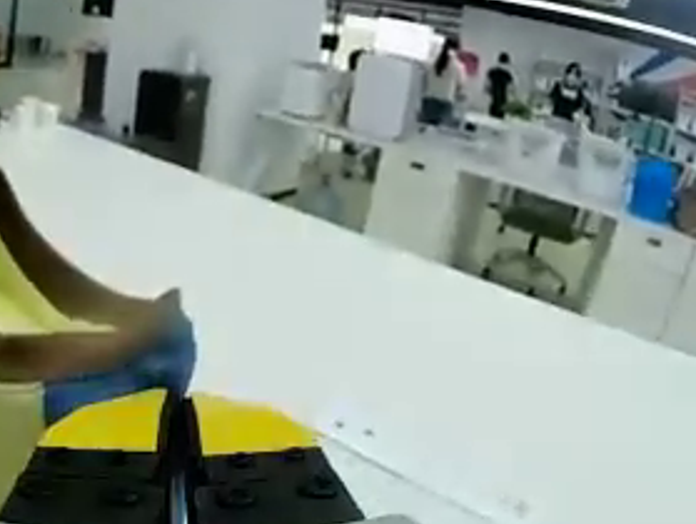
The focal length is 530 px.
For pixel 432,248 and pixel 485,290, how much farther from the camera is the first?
147 cm

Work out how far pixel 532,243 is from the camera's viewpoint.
313 cm

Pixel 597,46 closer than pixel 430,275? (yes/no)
no

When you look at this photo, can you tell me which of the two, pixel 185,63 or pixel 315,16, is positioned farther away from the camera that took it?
pixel 315,16

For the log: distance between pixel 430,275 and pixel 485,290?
12 cm

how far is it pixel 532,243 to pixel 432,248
98 cm

